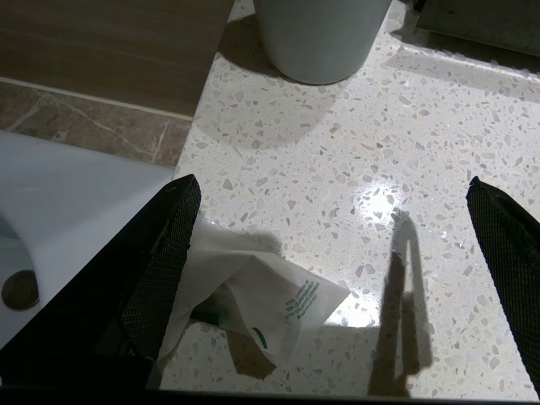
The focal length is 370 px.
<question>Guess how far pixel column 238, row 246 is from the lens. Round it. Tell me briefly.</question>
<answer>Somewhere near 17 cm.</answer>
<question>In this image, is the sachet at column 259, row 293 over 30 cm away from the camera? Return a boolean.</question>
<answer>False</answer>
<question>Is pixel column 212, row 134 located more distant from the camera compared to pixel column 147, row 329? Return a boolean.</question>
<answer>True</answer>
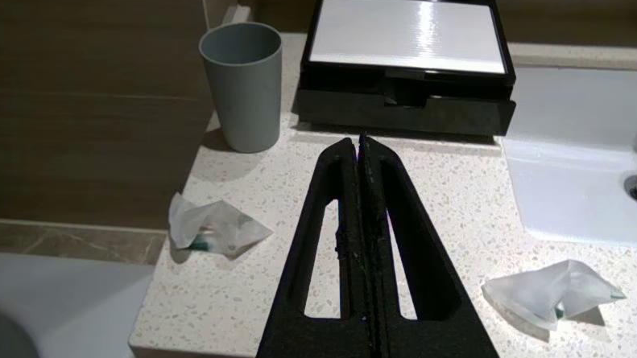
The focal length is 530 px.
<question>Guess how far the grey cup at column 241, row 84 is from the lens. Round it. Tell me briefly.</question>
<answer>Somewhere near 46 cm.</answer>
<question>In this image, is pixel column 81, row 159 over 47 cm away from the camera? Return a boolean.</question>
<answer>True</answer>
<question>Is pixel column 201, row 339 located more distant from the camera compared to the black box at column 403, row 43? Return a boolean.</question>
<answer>False</answer>
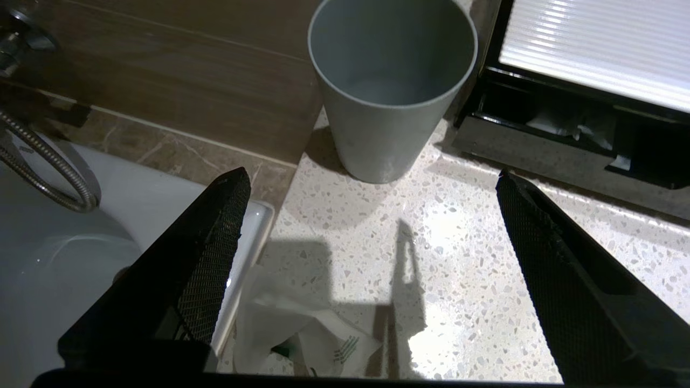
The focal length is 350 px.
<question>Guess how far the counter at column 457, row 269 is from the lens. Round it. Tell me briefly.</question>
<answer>Somewhere near 23 cm.</answer>
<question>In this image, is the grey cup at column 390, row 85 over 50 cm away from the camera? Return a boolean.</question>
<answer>False</answer>
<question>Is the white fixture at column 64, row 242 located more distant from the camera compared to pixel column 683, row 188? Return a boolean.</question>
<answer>True</answer>
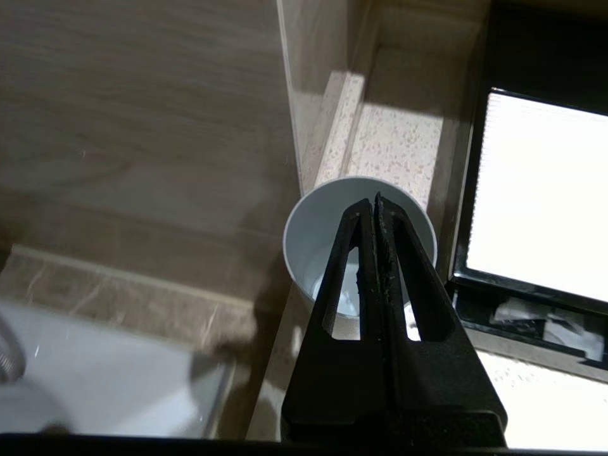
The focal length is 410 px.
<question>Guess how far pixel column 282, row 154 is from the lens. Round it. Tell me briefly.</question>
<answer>Somewhere near 22 cm.</answer>
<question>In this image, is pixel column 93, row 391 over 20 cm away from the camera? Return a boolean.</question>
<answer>True</answer>
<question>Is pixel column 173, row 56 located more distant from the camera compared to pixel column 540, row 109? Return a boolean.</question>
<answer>False</answer>
